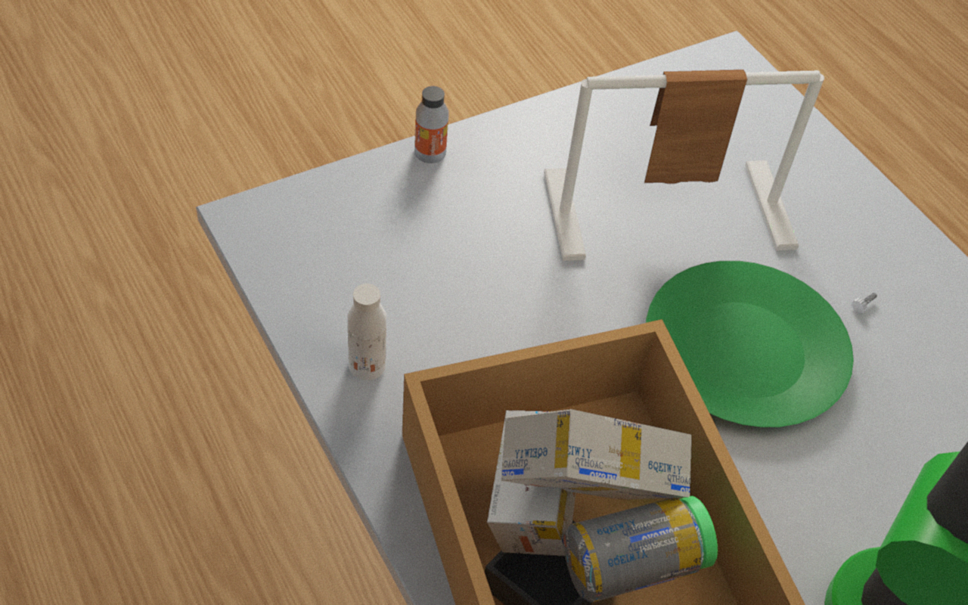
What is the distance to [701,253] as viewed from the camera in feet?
5.237

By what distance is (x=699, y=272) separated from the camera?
5.077 feet

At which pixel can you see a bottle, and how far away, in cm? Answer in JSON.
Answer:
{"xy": [431, 126], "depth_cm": 161.4}

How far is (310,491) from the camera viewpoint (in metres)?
2.112

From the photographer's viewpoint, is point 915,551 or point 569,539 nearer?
point 915,551

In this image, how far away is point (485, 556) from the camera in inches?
50.98

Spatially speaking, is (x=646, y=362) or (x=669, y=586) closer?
(x=669, y=586)

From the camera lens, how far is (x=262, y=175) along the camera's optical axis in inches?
101.71

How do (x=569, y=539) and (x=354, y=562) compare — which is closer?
(x=569, y=539)

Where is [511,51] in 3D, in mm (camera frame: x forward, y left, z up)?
(2900, -66, 601)

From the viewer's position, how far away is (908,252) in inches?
63.93

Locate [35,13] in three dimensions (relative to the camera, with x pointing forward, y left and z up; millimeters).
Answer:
(2862, 1058, 680)

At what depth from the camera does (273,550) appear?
2.037 m

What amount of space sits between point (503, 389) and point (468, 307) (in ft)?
0.619

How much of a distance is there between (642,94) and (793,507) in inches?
27.36

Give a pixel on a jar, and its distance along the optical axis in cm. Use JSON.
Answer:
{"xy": [639, 547], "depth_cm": 115.9}

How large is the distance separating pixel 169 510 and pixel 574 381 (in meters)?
0.973

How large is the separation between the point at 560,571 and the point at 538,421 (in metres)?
0.222

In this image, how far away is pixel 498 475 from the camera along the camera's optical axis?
1.220 m
